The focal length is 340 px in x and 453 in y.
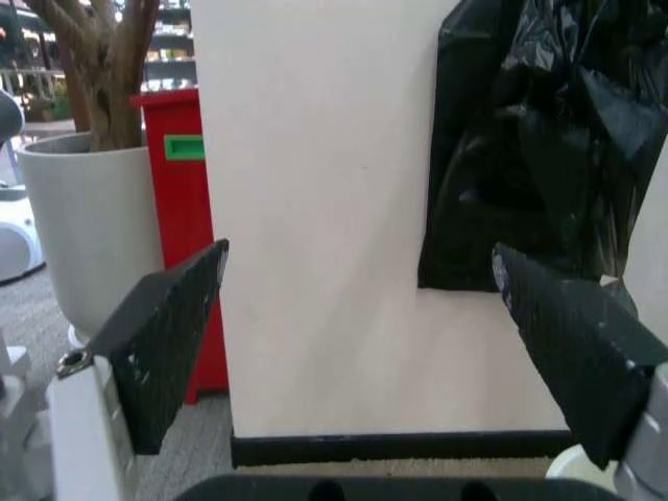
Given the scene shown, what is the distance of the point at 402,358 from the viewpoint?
68.5 centimetres

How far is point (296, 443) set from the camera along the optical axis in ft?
2.40

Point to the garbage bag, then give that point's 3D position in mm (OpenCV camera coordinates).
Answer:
(532, 157), at (250, -86, 421)

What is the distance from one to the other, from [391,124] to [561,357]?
0.50 meters

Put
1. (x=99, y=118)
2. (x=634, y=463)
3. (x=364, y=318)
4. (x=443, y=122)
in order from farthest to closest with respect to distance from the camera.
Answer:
(x=99, y=118)
(x=364, y=318)
(x=443, y=122)
(x=634, y=463)

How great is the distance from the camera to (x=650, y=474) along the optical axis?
0.07 metres

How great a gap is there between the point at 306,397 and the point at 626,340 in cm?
67.7

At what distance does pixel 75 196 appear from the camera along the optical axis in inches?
29.20

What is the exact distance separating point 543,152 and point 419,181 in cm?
20.3

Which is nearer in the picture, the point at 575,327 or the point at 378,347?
the point at 575,327

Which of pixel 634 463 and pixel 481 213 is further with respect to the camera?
pixel 481 213

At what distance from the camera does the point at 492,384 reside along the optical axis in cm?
70.5

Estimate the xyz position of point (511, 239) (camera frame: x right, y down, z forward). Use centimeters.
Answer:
(29.6, -1.1, 55.8)

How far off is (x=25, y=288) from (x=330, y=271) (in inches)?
57.53

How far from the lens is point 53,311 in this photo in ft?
4.05

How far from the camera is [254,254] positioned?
620mm

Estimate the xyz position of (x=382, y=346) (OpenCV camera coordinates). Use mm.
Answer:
(99, 146, 676)

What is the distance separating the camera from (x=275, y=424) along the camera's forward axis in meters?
0.72
